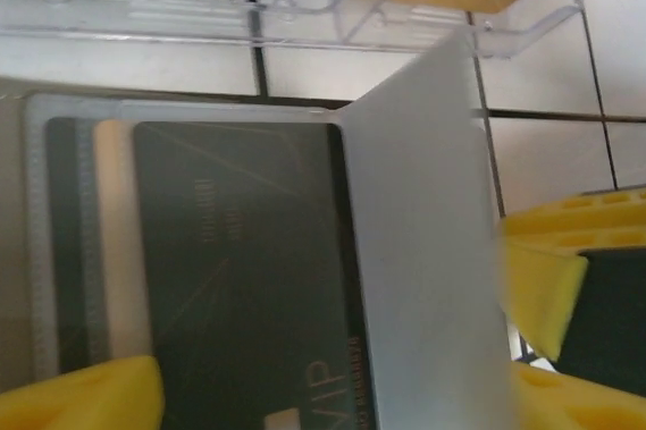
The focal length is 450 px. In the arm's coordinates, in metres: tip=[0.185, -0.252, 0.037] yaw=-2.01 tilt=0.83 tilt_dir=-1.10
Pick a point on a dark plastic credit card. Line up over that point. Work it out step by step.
Dark plastic credit card: pixel (244, 303)
Going straight down, the gripper lands at: (275, 366)
Offset right in the picture ≈ -0.008 m
Offset up in the picture ≈ 0.015 m
Picture right, in the arm's axes = (cos(yaw), sin(yaw)) = (cos(-2.01), sin(-2.01)) = (-0.425, -0.905)
Picture up, in the arm's axes = (-sin(yaw), cos(yaw)) = (0.905, -0.425)
Move = offset right · picture right + offset up · picture up = -0.008 · (-0.425, -0.905) + 0.015 · (0.905, -0.425) = (0.017, 0.001) m
New position = tip + move = (0.185, -0.252) + (0.017, 0.001) = (0.202, -0.251) m
Distance to move = √(0.017² + 0.001²) = 0.017 m
Lined up before moving (within 0.02 m)? 0.017 < 0.02, so yes
